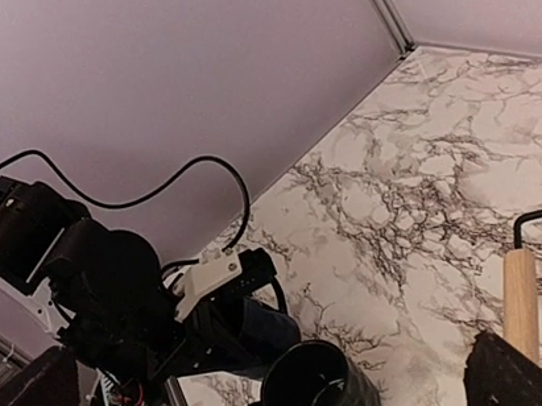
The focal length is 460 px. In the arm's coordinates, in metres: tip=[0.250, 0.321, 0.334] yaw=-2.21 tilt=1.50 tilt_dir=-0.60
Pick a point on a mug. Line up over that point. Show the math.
Mug: at (318, 398)
Spot straight below the gripper: below the picture
Gap right in the picture ≈ -0.132 m
Gap up in the picture ≈ 0.165 m
Picture right, in the arm's axes = (cos(yaw), sin(yaw)) = (cos(-2.21), sin(-2.21)) = (-0.597, -0.803)
Picture up, in the arm's axes = (-sin(yaw), cos(yaw)) = (0.803, -0.597)
Move = gap right × picture right + gap up × picture up = -0.132 × (-0.597, -0.803) + 0.165 × (0.803, -0.597) = (0.211, 0.007) m
Goal = tip + move = (0.250, 0.321) + (0.211, 0.007) = (0.461, 0.328) m
Distance to move = √(0.211² + 0.007²) = 0.211 m
Lined up before moving (within 0.02 m)? 0.211 ≥ 0.02, so no
